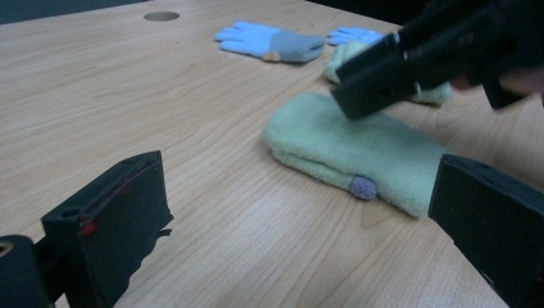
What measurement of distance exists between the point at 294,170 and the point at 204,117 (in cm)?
8.6

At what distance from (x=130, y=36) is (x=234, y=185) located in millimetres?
279

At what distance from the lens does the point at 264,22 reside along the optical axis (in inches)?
15.81

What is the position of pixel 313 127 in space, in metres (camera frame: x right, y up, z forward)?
(0.026, 0.017, 0.174)

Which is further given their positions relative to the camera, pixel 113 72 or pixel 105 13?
pixel 105 13

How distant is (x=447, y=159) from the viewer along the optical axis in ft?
0.27

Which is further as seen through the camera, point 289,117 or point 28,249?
point 289,117

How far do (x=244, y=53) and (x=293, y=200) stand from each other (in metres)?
0.21

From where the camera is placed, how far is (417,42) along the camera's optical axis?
168 mm

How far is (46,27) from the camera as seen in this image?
345 mm

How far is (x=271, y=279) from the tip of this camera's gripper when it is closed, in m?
0.05

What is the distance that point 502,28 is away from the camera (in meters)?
0.10

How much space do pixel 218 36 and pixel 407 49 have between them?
0.761 feet

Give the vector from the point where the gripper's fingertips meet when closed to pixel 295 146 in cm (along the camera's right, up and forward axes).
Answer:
(0.4, 1.2, 5.3)

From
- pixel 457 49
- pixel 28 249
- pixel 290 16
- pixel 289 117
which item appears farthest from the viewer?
pixel 290 16

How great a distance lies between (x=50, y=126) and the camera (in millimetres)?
198

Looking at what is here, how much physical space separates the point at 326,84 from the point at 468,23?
0.16 meters

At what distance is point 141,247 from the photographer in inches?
3.04

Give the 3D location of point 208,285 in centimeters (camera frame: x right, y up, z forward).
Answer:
(-2.8, -5.7, 12.1)

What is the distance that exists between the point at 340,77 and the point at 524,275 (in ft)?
0.47

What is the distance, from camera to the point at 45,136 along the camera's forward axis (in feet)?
0.62

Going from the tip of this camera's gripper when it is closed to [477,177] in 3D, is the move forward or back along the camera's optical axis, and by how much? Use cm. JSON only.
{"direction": "back", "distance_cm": 4.1}

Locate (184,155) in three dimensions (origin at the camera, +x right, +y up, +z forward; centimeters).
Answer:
(-5.7, -0.1, 18.2)

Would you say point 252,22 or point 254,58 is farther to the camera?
point 252,22

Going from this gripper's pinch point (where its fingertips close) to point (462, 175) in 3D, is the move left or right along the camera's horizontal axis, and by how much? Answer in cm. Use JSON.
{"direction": "right", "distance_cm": 4.3}

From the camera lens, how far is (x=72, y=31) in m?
0.34

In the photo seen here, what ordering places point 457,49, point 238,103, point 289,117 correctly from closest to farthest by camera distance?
point 457,49 → point 289,117 → point 238,103
